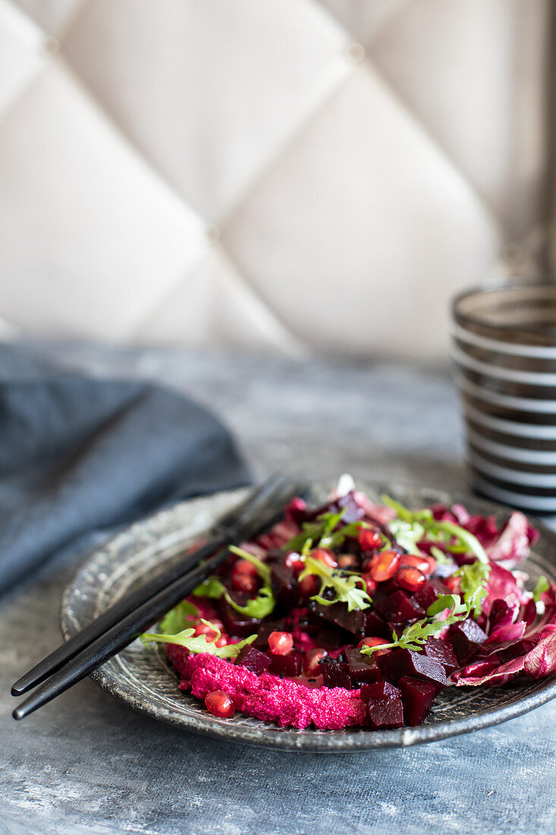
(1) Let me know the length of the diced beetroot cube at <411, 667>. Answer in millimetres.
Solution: ~28 millimetres
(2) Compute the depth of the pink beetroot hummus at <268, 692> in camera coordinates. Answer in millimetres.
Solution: ~484 millimetres
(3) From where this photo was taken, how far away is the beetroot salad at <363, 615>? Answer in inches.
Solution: ~20.3 inches
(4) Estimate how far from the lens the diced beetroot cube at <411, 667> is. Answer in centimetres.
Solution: ~48.4 centimetres
